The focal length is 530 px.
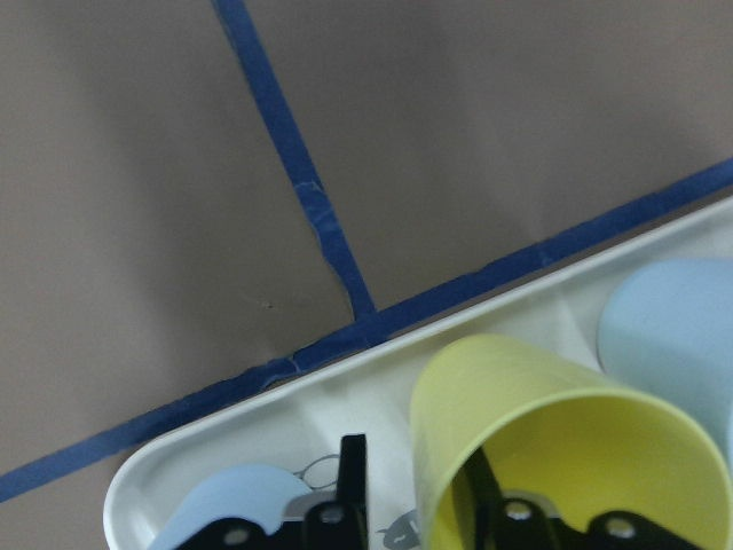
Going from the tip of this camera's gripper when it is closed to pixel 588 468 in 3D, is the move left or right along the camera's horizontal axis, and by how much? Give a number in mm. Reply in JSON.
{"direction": "right", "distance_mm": 57}

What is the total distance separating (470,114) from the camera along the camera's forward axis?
0.195m

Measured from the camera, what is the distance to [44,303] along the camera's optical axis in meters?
0.192

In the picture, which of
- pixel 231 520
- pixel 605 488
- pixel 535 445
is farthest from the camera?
pixel 535 445

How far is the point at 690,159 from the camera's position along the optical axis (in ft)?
0.670

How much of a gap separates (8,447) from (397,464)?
5.81 inches

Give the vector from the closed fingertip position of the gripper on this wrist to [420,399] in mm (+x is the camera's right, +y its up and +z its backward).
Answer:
(5, 16, -19)

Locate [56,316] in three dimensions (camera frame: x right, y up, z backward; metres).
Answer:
(-0.114, -0.014, -0.193)

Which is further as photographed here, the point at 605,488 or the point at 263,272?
the point at 263,272

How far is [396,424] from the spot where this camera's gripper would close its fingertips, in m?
0.046

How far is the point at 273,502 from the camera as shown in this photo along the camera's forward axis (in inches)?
6.82

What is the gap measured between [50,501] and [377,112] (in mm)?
192

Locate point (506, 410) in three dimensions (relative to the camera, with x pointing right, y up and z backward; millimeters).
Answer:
(32, -31, -125)

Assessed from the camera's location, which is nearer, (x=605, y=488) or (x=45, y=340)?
(x=605, y=488)

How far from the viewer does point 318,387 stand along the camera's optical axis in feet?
0.662

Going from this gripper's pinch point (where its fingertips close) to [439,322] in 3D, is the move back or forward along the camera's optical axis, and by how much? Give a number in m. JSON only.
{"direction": "forward", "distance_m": 0.037}

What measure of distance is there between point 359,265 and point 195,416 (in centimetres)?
8.5

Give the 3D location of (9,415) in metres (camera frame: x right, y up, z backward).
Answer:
(-0.134, -0.051, -0.197)

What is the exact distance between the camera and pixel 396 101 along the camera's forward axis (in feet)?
0.630

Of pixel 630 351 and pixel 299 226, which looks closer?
pixel 630 351

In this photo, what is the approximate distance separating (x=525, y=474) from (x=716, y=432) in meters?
0.066

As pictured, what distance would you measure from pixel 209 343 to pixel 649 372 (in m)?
0.150

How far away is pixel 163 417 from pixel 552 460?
0.467 feet

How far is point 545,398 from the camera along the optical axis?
126mm

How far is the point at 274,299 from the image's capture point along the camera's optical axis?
199 mm

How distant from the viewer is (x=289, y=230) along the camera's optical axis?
19.5 cm

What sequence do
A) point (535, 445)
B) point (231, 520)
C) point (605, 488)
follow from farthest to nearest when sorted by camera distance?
point (535, 445) > point (605, 488) > point (231, 520)
